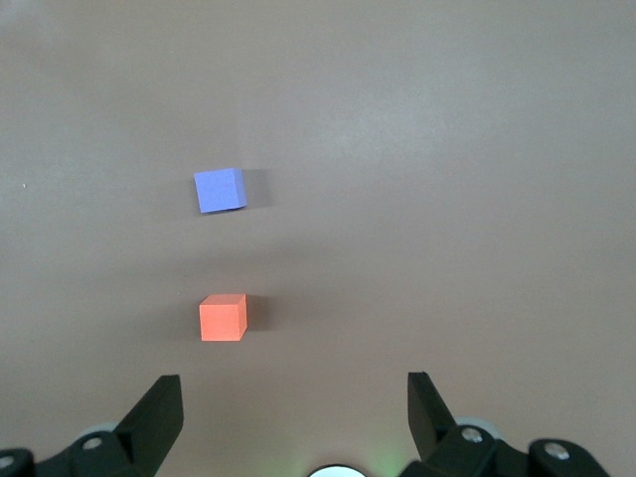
### Would the orange block near <222, 312> be too wide to fit between fingers spread 9.4cm apart? (Y/N)
N.

### Which way in the image, up or down, should the robot move the blue block near <220, 188> to put it at the orange block near <222, 312>?
Down.

